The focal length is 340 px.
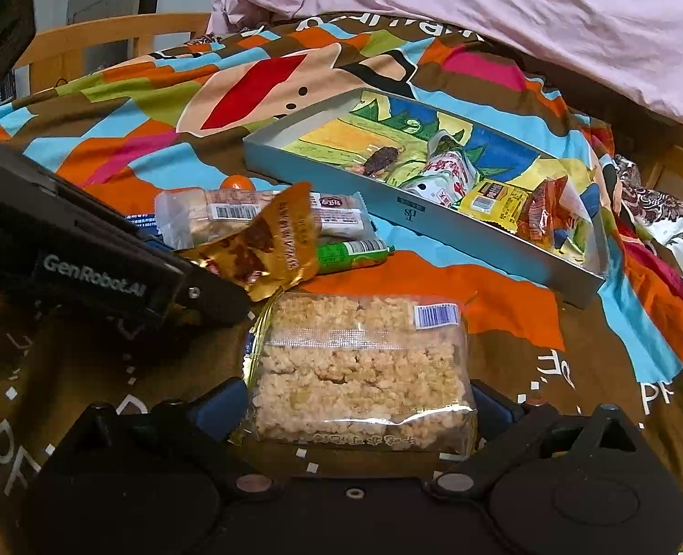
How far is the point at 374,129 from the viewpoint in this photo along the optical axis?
1.386ft

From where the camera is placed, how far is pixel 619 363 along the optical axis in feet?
0.557

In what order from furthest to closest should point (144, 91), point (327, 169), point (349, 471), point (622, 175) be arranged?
1. point (622, 175)
2. point (144, 91)
3. point (327, 169)
4. point (349, 471)

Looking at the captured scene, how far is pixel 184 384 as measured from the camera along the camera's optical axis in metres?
0.143

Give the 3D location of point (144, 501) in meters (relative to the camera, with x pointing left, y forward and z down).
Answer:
(0.035, 0.043, 0.038)

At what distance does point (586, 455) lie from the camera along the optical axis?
2.09 inches

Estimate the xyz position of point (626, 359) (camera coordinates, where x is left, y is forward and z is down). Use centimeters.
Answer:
(-19.7, 17.3, 5.3)

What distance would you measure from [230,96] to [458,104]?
1.085 ft

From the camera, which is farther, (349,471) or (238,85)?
(238,85)

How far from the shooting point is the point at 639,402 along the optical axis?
5.63 inches

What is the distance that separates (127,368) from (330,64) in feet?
1.664

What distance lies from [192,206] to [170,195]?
2.3 cm

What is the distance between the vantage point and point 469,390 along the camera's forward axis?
0.384ft

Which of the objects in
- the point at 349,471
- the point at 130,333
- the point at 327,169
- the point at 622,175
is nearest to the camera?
the point at 349,471

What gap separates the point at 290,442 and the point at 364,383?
0.035 m

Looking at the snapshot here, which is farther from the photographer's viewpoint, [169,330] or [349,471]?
[169,330]

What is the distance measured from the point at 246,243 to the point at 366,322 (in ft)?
0.241

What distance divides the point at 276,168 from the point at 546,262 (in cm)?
25.0

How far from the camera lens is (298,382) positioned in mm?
126

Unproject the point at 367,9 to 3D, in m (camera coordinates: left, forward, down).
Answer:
(-0.049, 0.580, -0.588)

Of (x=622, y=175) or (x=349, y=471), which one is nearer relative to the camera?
(x=349, y=471)

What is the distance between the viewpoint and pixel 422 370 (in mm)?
125

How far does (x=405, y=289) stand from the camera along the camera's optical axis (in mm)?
203
